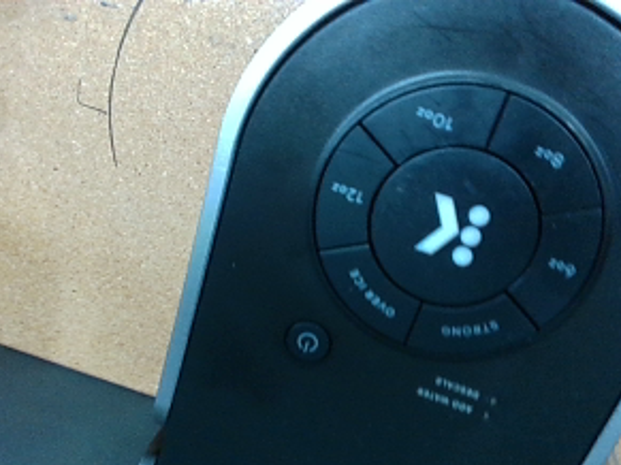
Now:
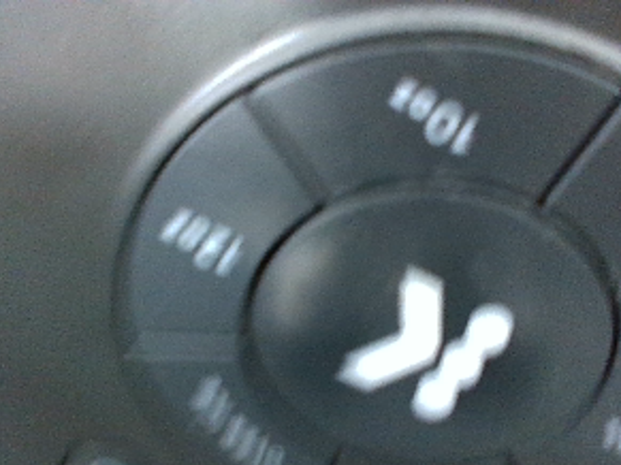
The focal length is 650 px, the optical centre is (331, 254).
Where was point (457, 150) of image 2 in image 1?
[447, 130]
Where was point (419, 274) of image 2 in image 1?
[441, 194]
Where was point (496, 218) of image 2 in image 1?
[471, 158]
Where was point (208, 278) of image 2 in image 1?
[350, 209]
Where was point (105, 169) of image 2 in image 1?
[305, 165]
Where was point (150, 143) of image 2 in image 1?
[323, 151]
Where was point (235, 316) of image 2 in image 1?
[364, 227]
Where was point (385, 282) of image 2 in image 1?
[427, 201]
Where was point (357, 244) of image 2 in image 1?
[413, 180]
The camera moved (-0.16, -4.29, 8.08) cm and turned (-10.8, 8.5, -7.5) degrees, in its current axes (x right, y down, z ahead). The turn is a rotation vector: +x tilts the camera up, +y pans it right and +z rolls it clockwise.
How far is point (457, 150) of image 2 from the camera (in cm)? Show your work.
Same point in image 1: (447, 130)
Lens distortion: small
With the camera's turn undone = (447, 130) rotated by (10.8, -8.5, 7.5) degrees = (377, 11)
Shift in y = 11 - 150 = -139 px
Pixels from centre = 11 - 254 = -243 px
Depth = (focal length × move down - pixels from centre × move ahead) / shift = (650 × (-4.29) - (-243) × 8.08) / (-139) = (-2788.5 - (-1963.44)) / (-139) = -825.06 / (-139) = 5.9 cm
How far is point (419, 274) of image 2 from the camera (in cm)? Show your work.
Same point in image 1: (441, 194)
Lens distortion: small
With the camera's turn undone = (441, 194) rotated by (10.8, -8.5, 7.5) degrees = (361, 78)
Shift in y = 78 - 274 = -196 px
Pixels from centre = 78 - 254 = -176 px
Depth = (focal length × move down - pixels from centre × move ahead) / shift = (650 × (-4.29) - (-176) × 8.08) / (-196) = (-2788.5 - (-1422.08)) / (-196) = -1366.42 / (-196) = 7.0 cm
